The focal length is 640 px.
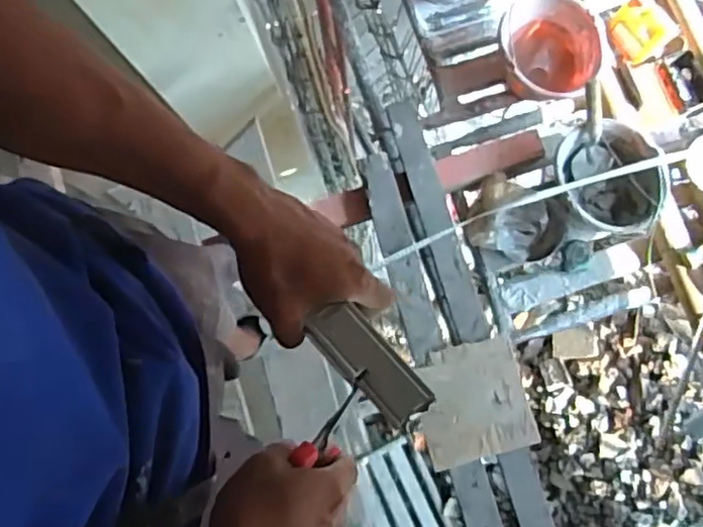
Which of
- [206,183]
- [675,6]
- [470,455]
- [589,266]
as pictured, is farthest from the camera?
[675,6]

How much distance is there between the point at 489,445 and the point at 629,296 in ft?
1.665

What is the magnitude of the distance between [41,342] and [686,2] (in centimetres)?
174.9

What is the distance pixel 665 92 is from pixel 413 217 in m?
0.694

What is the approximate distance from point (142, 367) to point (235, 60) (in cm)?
132.6

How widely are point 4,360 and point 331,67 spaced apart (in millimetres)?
2174

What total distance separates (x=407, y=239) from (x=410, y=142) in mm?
225

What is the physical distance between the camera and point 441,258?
137.7cm

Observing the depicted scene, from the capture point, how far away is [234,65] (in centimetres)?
161.5

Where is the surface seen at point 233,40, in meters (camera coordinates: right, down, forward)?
(-0.279, -0.532, 1.518)

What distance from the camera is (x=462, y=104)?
1.576 m

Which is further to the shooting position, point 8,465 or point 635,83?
point 635,83

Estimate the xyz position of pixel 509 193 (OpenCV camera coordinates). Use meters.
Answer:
(0.373, -0.165, 1.471)

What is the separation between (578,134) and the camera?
1374 millimetres

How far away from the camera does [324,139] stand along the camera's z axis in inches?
108.23

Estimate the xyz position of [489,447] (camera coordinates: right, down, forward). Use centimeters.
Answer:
(27.7, 36.8, 126.9)

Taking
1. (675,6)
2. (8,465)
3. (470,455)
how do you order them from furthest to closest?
(675,6) → (470,455) → (8,465)

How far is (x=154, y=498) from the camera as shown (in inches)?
16.21

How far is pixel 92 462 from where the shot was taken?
339 mm

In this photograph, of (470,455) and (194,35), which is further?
(194,35)

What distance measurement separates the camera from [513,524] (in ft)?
4.261

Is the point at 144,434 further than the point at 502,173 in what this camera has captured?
No

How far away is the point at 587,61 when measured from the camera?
1.436m
